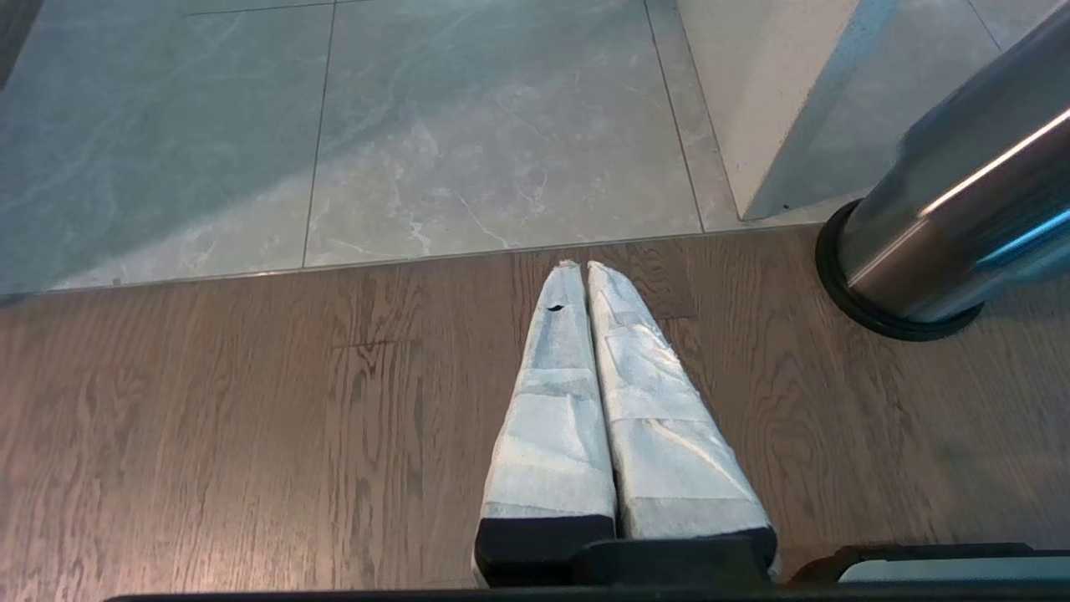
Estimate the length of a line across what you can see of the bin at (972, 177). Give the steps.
Actual size ≈ 20.7 cm
Edge pixels: (923, 116), (1046, 271)
Size in the image = √((1046 − 923)² + (271 − 116)²) = 198 px
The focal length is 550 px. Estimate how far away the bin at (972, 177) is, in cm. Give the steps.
Depth = focal length × actual size ÷ size in the image = 550 × 20.7 ÷ 198 = 57.5 cm
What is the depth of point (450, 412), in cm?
71.8
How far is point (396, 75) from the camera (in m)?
0.982
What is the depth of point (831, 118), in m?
0.910
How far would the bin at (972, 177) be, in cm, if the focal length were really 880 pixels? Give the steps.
Depth = focal length × actual size ÷ size in the image = 880 × 20.7 ÷ 198 = 92.0 cm
